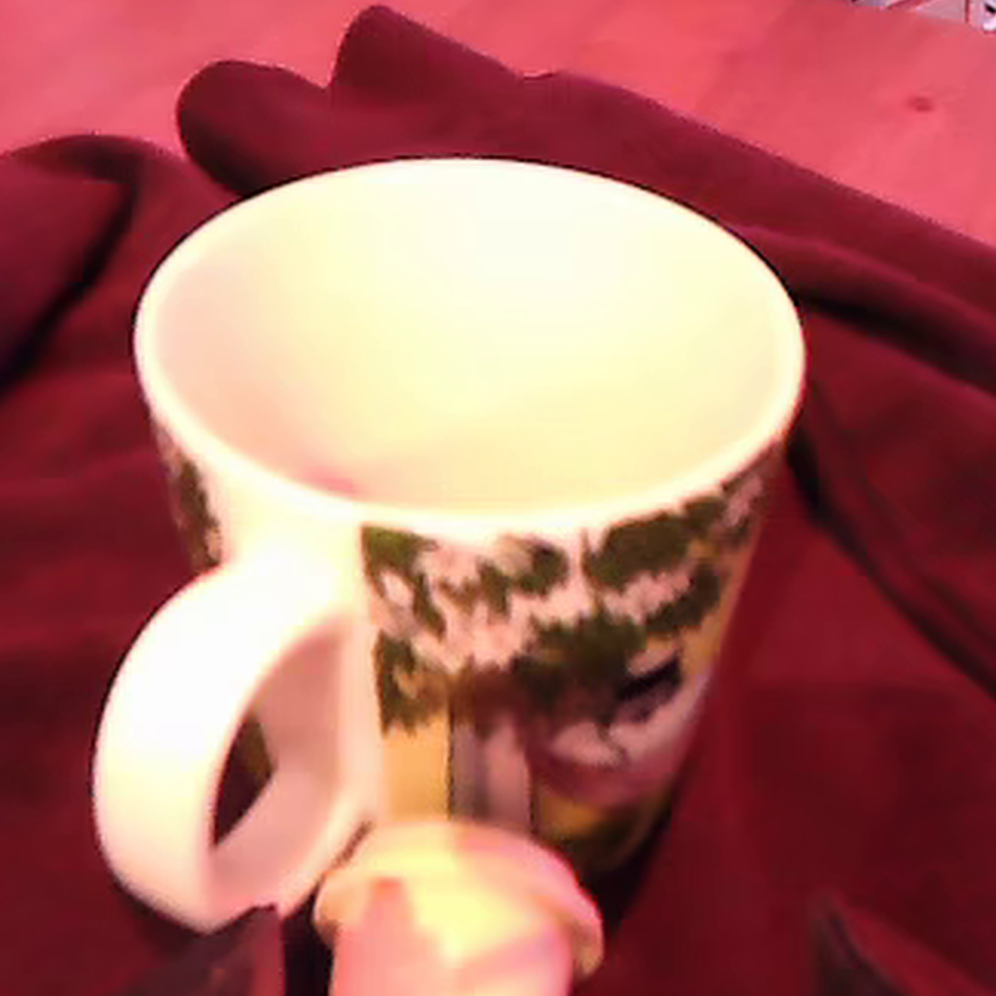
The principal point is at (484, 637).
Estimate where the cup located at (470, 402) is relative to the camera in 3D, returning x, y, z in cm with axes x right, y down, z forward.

[-0.2, -3.7, 21.6]

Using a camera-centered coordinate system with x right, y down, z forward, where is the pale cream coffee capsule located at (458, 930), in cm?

[-0.3, 3.5, 16.6]

